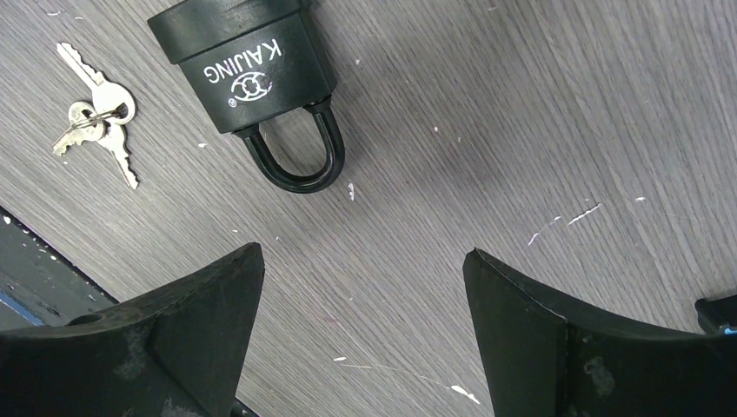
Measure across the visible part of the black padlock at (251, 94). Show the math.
Actual span ~ 5.3 cm
Endpoints: (211, 118), (325, 53)
Span in the image = sqrt((325 - 211)**2 + (118 - 53)**2) = 131 px
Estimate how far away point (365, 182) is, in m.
0.185
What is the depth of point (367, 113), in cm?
16.9
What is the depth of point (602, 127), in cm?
16.2
